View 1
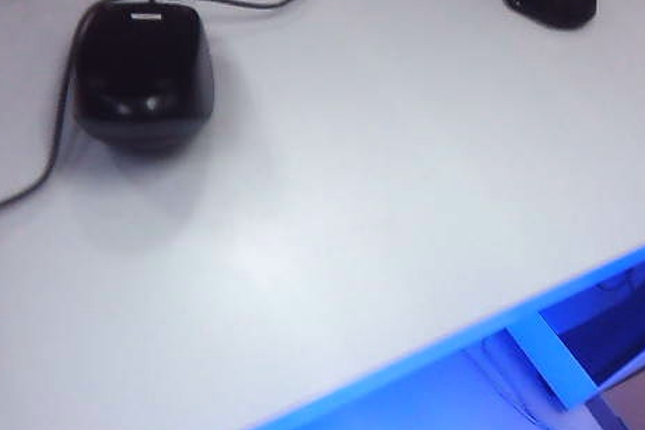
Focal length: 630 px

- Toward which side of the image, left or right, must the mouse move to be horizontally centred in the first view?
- Right
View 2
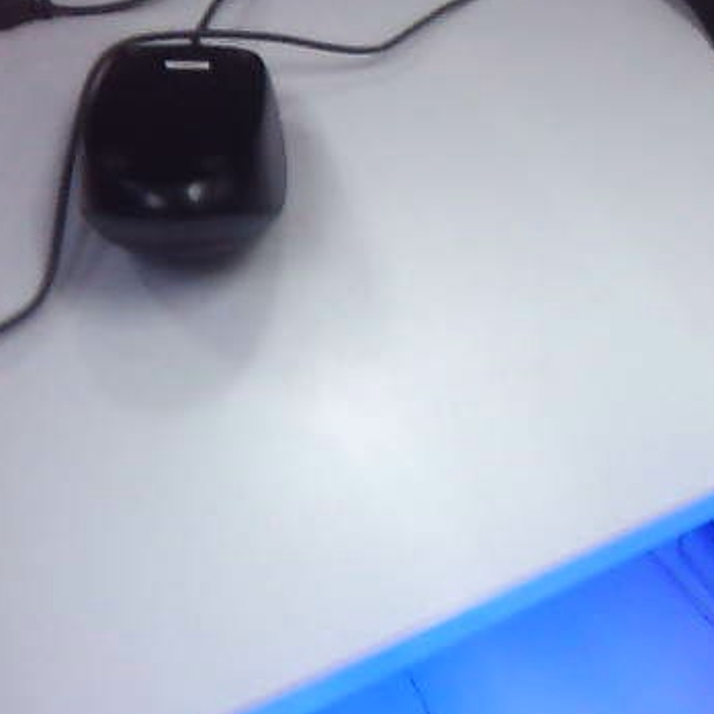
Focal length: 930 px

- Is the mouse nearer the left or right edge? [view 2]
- Left
